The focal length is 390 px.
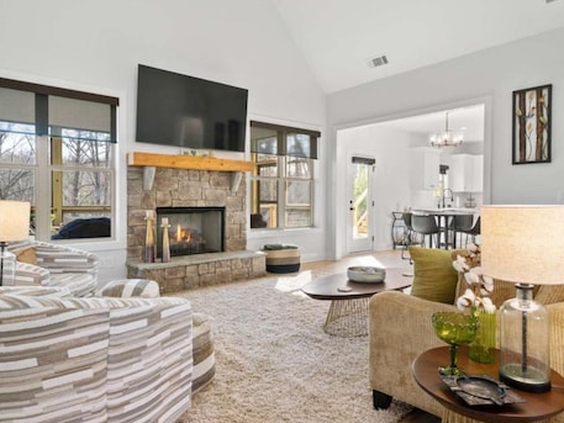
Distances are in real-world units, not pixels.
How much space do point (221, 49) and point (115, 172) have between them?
2.30m

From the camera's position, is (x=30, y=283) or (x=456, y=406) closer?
(x=456, y=406)

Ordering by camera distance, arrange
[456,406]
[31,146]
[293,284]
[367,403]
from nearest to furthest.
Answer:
[456,406], [367,403], [31,146], [293,284]

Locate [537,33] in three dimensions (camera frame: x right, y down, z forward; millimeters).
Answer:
(2934, -2046, 4471)

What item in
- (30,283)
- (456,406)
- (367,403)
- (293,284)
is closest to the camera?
(456,406)

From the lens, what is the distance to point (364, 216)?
27.3ft

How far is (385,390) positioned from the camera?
2.05m

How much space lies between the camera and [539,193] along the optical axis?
449cm

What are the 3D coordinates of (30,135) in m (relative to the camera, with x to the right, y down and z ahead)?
(-2.70, -0.82, 4.13)

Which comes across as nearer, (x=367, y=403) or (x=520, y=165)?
(x=367, y=403)

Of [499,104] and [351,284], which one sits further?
[499,104]

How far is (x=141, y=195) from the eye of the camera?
4761mm

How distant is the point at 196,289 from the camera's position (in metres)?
4.74

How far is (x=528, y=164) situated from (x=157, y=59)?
184 inches

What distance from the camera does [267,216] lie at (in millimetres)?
6403

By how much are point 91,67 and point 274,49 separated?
9.16ft

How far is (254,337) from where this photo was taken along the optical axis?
314cm

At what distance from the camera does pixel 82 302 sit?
4.64 ft

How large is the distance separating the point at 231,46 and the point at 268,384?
4725 millimetres

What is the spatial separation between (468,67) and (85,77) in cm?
471

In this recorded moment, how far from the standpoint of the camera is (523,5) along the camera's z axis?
4267mm

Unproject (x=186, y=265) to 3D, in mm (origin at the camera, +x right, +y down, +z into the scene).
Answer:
(-1163, 660, 4753)

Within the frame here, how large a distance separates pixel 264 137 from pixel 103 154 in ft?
8.09
